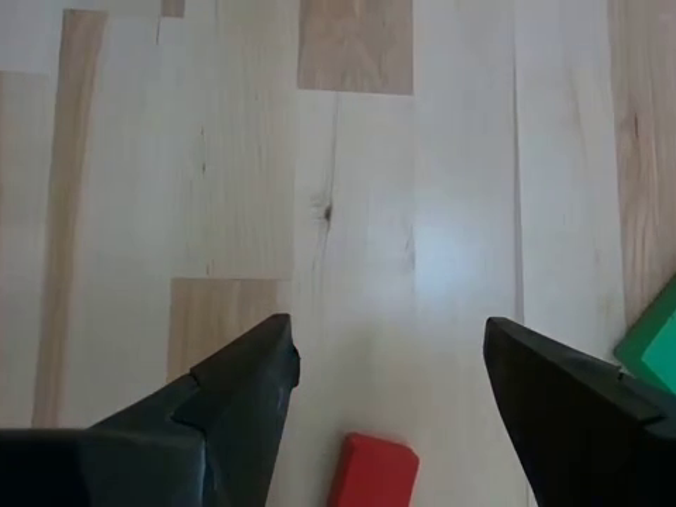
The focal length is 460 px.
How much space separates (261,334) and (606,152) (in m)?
0.168

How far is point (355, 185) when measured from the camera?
0.573 ft

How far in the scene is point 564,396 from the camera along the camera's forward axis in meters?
0.074

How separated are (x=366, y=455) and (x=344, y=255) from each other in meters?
0.070

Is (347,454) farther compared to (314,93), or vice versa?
(314,93)

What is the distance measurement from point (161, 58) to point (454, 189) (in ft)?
0.400

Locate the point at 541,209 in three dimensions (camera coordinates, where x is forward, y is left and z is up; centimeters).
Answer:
(18.0, -8.2, 1.8)

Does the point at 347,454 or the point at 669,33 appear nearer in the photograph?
the point at 347,454

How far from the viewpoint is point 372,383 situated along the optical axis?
167 mm

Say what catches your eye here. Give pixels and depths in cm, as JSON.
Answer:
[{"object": "small red block", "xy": [373, 472], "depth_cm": 15.0}]

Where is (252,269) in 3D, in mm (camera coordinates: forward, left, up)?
(168, 31, -6)

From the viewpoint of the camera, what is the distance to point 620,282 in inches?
7.09

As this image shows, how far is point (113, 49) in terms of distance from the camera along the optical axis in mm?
172

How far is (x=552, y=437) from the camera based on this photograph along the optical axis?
7.7cm

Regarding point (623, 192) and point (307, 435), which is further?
point (623, 192)

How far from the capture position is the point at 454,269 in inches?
6.87

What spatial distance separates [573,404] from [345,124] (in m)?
0.134

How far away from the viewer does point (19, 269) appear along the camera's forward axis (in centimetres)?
16.0
